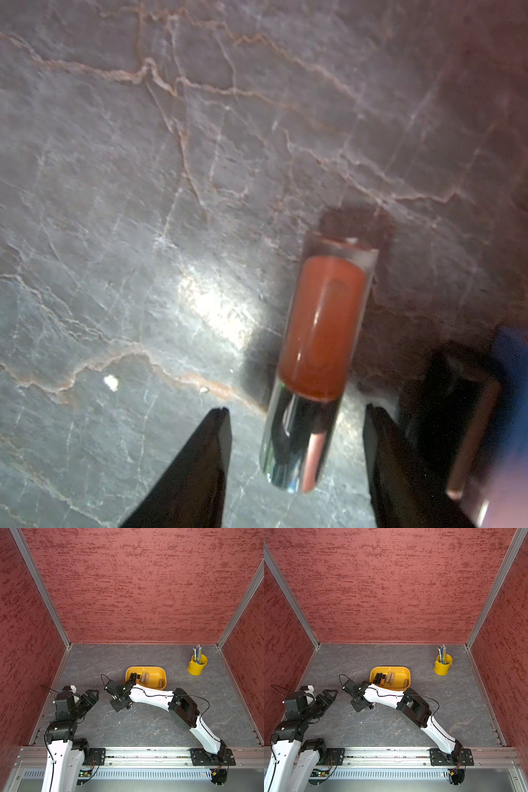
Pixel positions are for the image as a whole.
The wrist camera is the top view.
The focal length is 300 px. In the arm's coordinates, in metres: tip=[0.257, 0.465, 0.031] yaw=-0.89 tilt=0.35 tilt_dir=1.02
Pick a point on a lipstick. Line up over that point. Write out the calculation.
Lipstick: pixel (322, 329)
Spot straight below the gripper: (295, 427)
Error right in the image ≈ 0.008 m
Error up in the image ≈ 0.034 m
Image right, in the arm's axes = (cos(yaw), sin(yaw)) = (cos(-0.89), sin(-0.89)) = (0.629, -0.777)
Image up, in the arm's axes = (-sin(yaw), cos(yaw)) = (0.777, 0.629)
Move = error right × image right + error up × image up = 0.008 × (0.629, -0.777) + 0.034 × (0.777, 0.629) = (0.031, 0.015) m
New position = tip + move = (0.257, 0.465) + (0.031, 0.015) = (0.288, 0.480) m
Length of the move = √(0.031² + 0.015²) = 0.034 m
Lined up already (within 0.02 m)? 0.034 ≥ 0.02, so no
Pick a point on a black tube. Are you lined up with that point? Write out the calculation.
Black tube: pixel (453, 388)
Spot straight below the gripper: (295, 427)
Error right in the image ≈ 0.046 m
Error up in the image ≈ 0.017 m
Image right, in the arm's axes = (cos(yaw), sin(yaw)) = (cos(-0.89), sin(-0.89)) = (0.629, -0.777)
Image up, in the arm's axes = (-sin(yaw), cos(yaw)) = (0.777, 0.629)
Move = error right × image right + error up × image up = 0.046 × (0.629, -0.777) + 0.017 × (0.777, 0.629) = (0.042, -0.025) m
New position = tip + move = (0.257, 0.465) + (0.042, -0.025) = (0.299, 0.440) m
Length of the move = √(0.042² + (-0.025)²) = 0.049 m
Lined up (within 0.02 m)? 0.049 ≥ 0.02, so no
